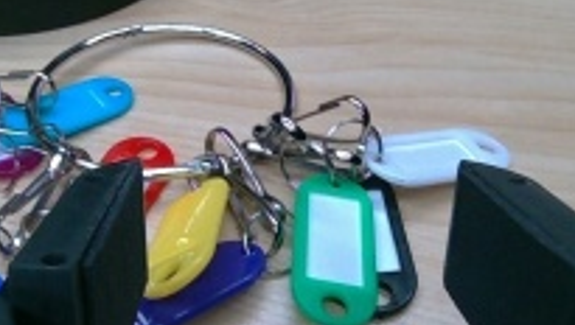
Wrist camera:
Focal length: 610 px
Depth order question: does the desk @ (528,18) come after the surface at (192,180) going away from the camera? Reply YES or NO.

YES.

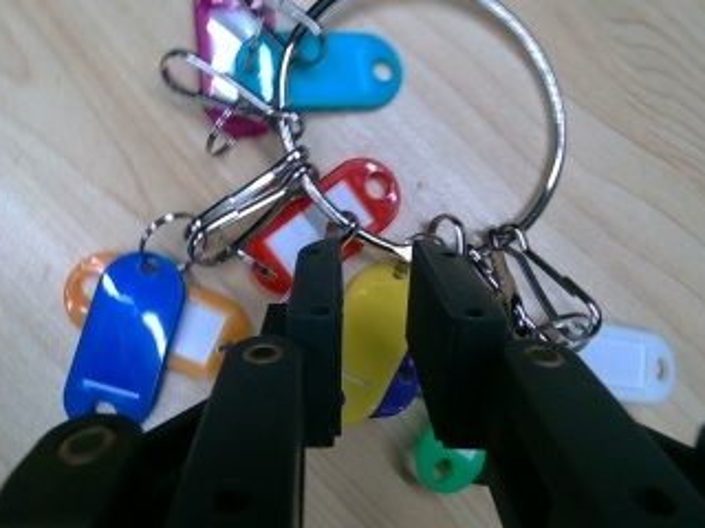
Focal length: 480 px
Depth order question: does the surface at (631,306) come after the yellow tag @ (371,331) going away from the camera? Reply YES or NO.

YES.

